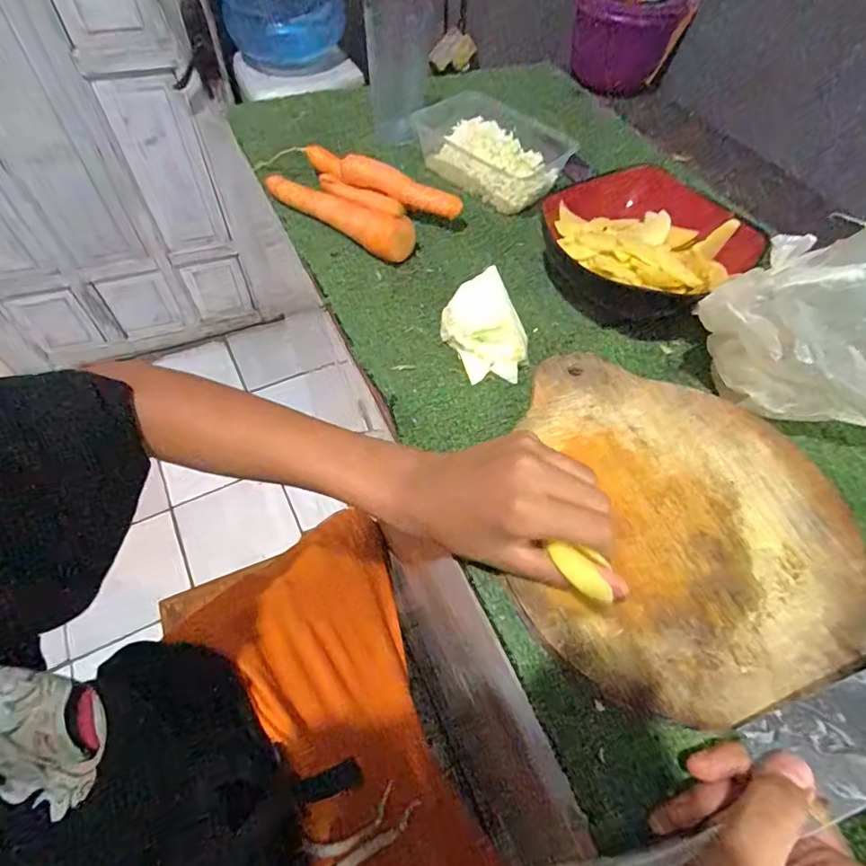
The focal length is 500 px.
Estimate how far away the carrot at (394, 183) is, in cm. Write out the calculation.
Edges: (340, 162), (461, 213)
True span ≈ 13.4 cm
Span in pixels = √((461 - 340)² + (213 - 162)²) = 131 px
Distance from the camera = focal length · true span / span in pixels = 500 · 13.4 / 131 = 51.1 cm
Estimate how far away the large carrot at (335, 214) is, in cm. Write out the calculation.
Edges: (268, 193), (416, 242)
True span ≈ 15.8 cm
Span in pixels = √((416 - 268)² + (242 - 193)²) = 156 px
Distance from the camera = focal length · true span / span in pixels = 500 · 15.8 / 156 = 50.6 cm
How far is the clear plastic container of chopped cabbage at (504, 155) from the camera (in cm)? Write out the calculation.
Edges: (417, 111), (550, 190)
True span ≈ 17.8 cm
Span in pixels = √((550 - 417)² + (190 - 111)²) = 155 px
Distance from the camera = focal length · true span / span in pixels = 500 · 17.8 / 155 = 57.4 cm
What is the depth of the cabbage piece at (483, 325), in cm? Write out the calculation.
Edges: (468, 280), (515, 384)
True span ≈ 9.4 cm
Span in pixels = √((515 - 468)² + (384 - 280)²) = 114 px
Distance from the camera = focal length · true span / span in pixels = 500 · 9.4 / 114 = 41.2 cm
